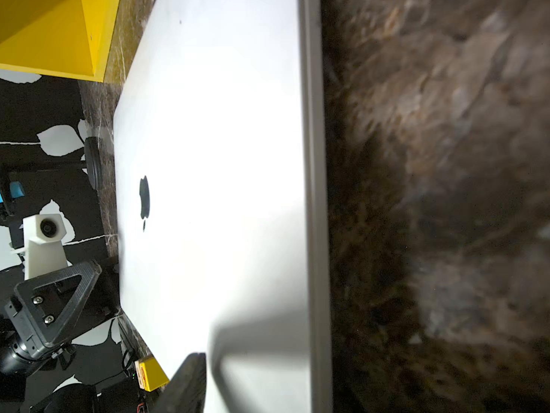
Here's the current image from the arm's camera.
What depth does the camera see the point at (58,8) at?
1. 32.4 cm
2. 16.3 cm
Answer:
1. 32.4 cm
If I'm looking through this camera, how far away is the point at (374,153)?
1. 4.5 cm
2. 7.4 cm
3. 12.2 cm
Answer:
2. 7.4 cm
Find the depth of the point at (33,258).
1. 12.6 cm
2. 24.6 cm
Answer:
2. 24.6 cm
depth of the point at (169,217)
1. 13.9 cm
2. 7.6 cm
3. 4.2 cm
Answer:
1. 13.9 cm
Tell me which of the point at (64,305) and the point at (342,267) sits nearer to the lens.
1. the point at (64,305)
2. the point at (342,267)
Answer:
2. the point at (342,267)
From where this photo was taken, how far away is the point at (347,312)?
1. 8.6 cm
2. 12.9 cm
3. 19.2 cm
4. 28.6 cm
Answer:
1. 8.6 cm
